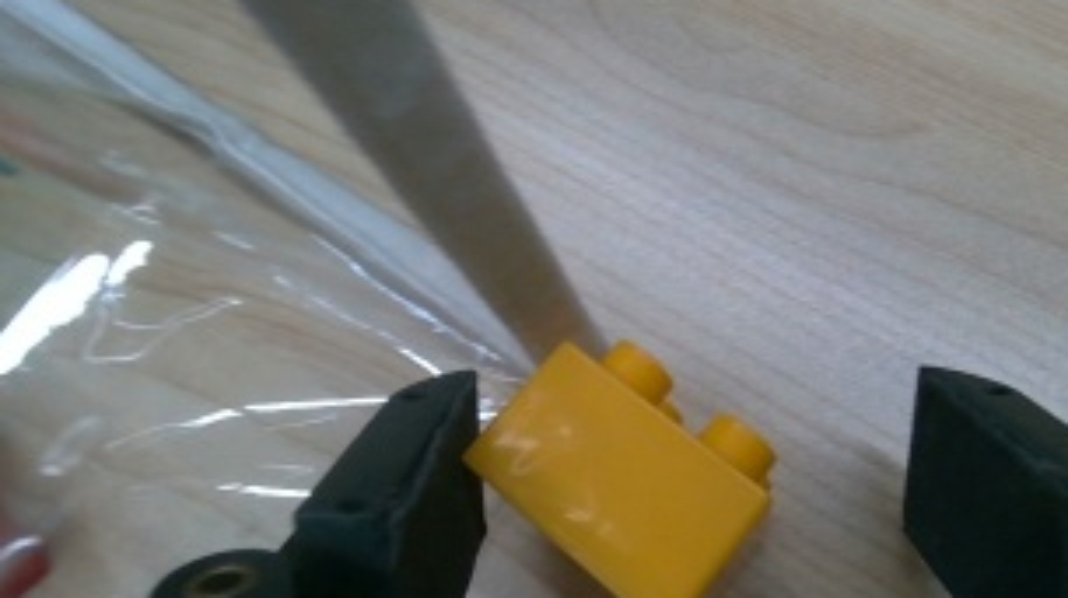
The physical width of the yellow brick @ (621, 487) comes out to 1.9 centimetres.
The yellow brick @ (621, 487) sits 8.6 centimetres from the camera.
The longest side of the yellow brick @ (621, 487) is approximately 3.0 centimetres.
